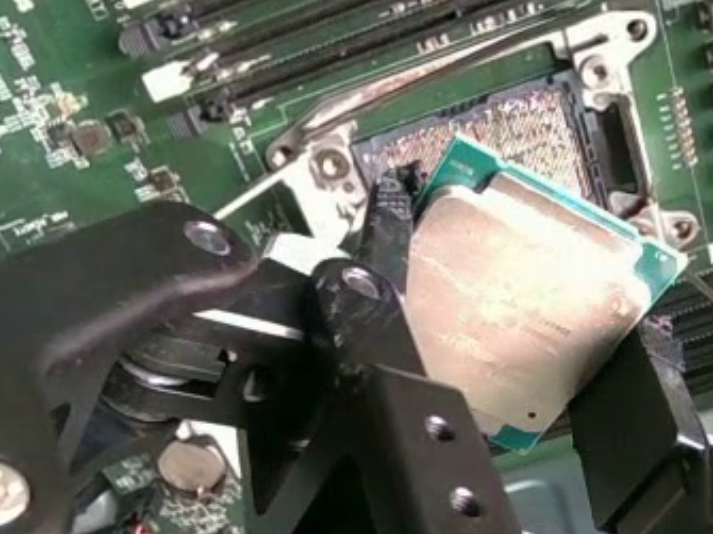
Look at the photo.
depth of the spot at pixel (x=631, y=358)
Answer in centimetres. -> 13.9 cm from the camera.
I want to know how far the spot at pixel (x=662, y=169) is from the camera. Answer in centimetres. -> Looks like 22.0 cm.
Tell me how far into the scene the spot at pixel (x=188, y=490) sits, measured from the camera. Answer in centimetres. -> Depth: 27.2 cm.
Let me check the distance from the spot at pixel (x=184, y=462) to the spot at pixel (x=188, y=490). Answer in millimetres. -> Roughly 15 mm in a straight line.
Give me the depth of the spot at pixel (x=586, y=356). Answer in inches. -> 5.7 in, roughly.
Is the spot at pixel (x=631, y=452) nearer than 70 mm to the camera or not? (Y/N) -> N.
